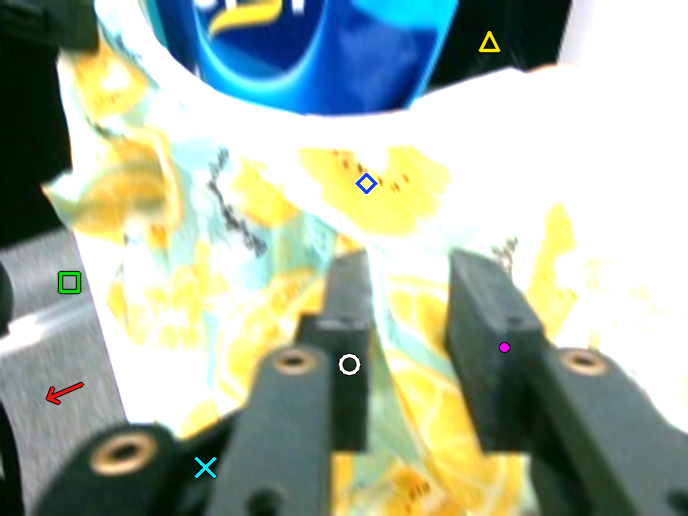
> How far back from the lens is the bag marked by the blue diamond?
131 millimetres
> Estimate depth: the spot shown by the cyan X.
64 millimetres
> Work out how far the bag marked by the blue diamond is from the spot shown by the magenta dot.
71 millimetres
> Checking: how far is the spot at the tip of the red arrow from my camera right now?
1075 millimetres
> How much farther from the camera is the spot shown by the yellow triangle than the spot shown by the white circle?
1310 millimetres
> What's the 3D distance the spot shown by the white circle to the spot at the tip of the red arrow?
1234 millimetres
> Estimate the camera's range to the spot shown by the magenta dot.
72 millimetres
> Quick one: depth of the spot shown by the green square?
1352 millimetres
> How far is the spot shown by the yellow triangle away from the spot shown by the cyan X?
1557 millimetres
